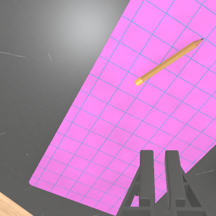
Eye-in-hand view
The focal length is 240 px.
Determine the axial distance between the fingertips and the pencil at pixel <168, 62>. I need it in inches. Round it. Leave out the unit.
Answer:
7
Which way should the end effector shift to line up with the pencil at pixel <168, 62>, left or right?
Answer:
right
